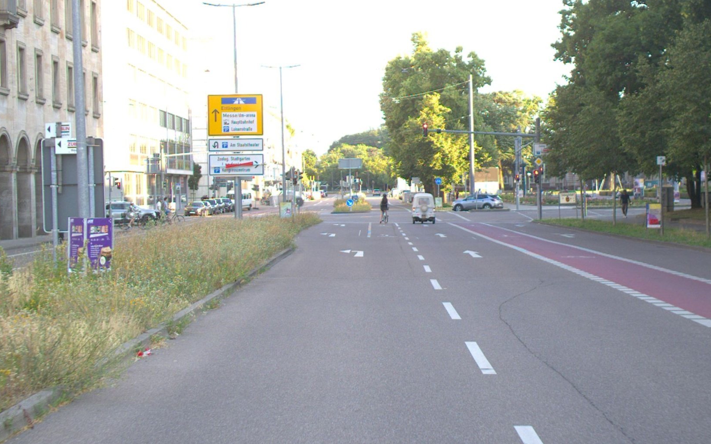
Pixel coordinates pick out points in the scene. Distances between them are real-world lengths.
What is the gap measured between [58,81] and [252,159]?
23.2 m

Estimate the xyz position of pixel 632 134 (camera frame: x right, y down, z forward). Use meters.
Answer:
(12.54, -3.94, 67.33)

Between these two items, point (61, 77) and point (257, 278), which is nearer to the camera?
point (257, 278)

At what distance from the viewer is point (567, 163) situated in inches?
3078

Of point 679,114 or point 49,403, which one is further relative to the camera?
point 679,114

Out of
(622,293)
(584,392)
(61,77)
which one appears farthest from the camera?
(61,77)

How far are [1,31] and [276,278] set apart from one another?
3789 cm

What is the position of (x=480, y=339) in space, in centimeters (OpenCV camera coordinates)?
(140, 131, 1675)

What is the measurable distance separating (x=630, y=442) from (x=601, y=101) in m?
60.1

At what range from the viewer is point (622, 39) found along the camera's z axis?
67795 mm

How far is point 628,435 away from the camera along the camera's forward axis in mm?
9967

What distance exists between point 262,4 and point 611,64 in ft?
71.0

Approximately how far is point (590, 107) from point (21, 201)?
1191 inches

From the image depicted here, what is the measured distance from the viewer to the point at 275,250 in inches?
1302

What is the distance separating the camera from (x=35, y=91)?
6945 centimetres

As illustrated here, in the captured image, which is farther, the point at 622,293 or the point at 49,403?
the point at 622,293

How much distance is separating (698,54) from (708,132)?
2.49 metres

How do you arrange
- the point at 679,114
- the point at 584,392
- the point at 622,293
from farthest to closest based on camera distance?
the point at 679,114 → the point at 622,293 → the point at 584,392

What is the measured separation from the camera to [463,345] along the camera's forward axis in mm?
16011

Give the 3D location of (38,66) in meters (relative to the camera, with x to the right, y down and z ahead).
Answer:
(-14.77, -7.19, 69.53)

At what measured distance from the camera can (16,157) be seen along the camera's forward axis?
219 feet

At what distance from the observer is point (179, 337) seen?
16437 mm

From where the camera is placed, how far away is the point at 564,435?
9.96 m
